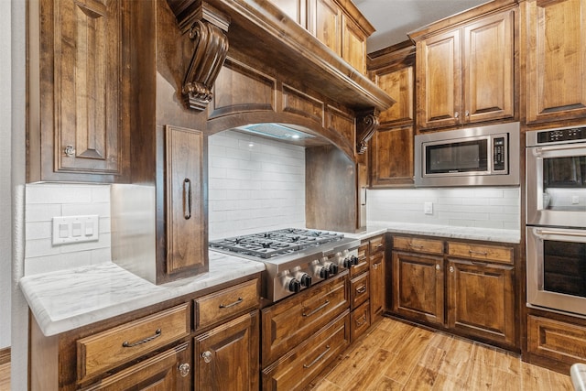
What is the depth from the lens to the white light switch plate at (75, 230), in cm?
142.6
